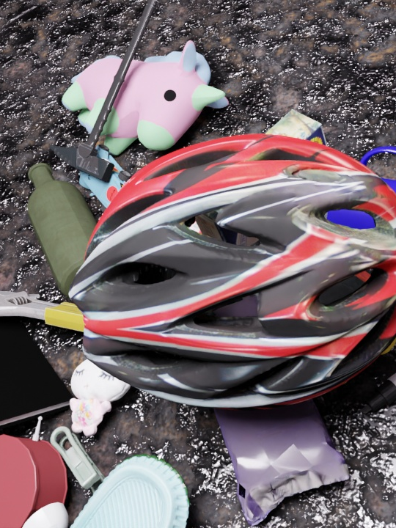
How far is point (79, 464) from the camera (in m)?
0.640
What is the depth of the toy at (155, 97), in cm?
87.6
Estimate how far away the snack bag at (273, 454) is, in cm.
61.4
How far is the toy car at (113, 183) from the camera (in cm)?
83.7
